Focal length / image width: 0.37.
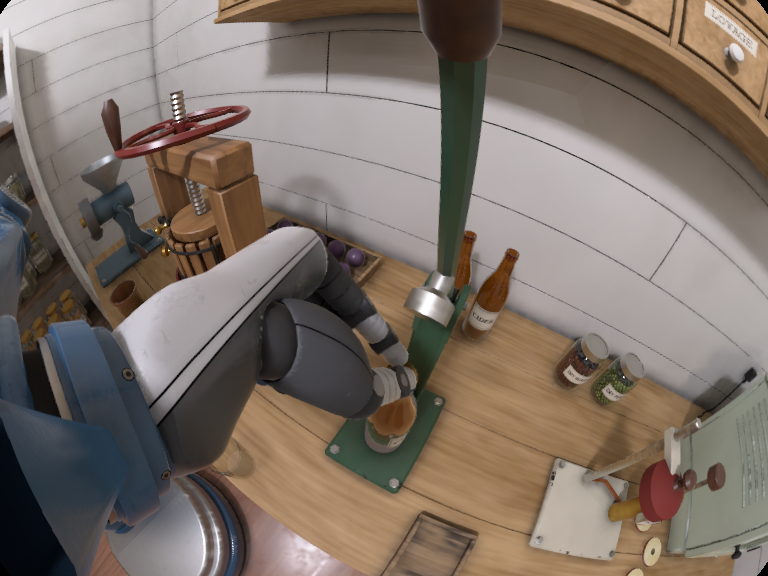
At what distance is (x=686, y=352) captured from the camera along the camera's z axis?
41.1 cm

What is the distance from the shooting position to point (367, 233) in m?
0.748

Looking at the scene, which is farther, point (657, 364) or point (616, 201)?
point (657, 364)

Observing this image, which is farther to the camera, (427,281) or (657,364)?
(657,364)

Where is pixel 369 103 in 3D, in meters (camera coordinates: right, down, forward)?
(-0.031, -0.392, 0.516)

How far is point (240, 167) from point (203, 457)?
0.313 metres

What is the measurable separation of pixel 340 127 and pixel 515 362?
25.68 inches

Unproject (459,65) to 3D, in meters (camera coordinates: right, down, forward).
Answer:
(0.020, -0.059, 0.058)

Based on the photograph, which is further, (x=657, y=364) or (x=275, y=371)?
(x=657, y=364)

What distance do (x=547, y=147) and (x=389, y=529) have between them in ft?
2.194

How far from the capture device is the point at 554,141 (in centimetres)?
38.9

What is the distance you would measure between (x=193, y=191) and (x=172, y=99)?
149 millimetres

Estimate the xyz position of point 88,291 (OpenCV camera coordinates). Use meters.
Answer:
(-1.244, 0.015, 0.731)

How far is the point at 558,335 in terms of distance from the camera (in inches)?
23.57

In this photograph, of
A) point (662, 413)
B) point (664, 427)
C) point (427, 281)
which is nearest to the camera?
point (427, 281)

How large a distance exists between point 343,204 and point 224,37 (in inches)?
27.22

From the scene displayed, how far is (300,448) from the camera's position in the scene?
387mm

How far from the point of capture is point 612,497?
0.302 meters

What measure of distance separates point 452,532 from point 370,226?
2.252ft

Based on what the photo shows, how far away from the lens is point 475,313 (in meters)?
0.530

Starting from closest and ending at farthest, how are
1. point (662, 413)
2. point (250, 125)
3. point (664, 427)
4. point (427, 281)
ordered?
point (427, 281) < point (664, 427) < point (662, 413) < point (250, 125)

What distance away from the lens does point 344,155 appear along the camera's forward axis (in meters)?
0.635

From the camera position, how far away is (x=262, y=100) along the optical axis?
2.063 ft
